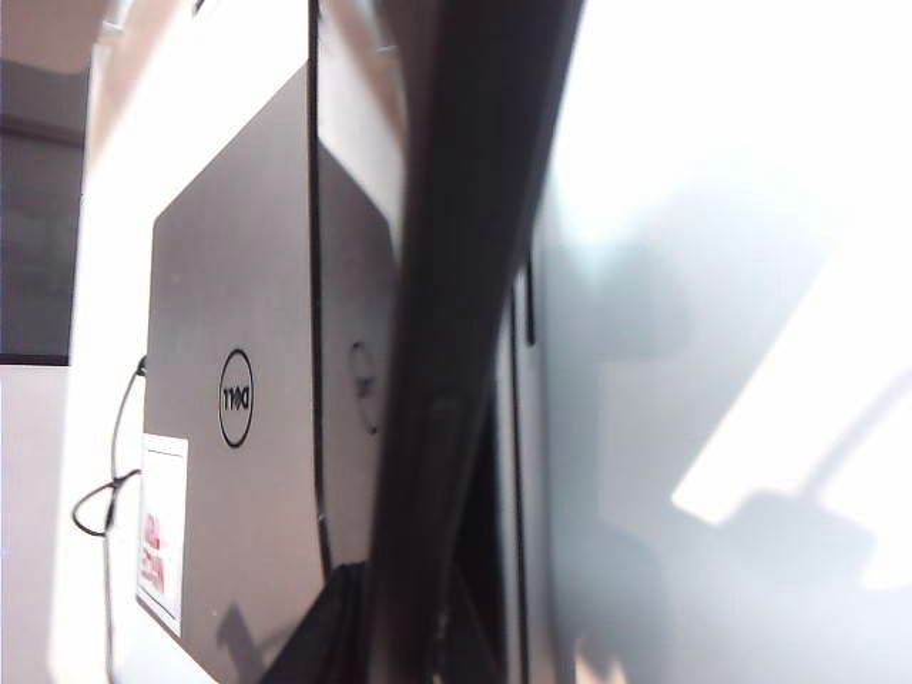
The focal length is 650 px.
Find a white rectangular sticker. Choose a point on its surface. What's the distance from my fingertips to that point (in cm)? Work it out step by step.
Where the fingertips would meet: at (403, 592), depth ≈ 9.6 cm
White rectangular sticker: at (160, 577), depth ≈ 25.6 cm
Ahead = object depth - fingertip depth = 25.6 - 9.6 = 16.0 cm
Right of the fingertips ≈ -11.1 cm
Down from the fingertips ≈ 5.7 cm
Total distance = sqrt(ahead^2 + right^2 + down^2) = sqrt(16.0^2 + (-11.1)^2 + 5.7^2) = 20.3 cm
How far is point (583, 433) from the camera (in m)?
0.130
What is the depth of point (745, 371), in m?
0.102
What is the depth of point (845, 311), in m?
0.093
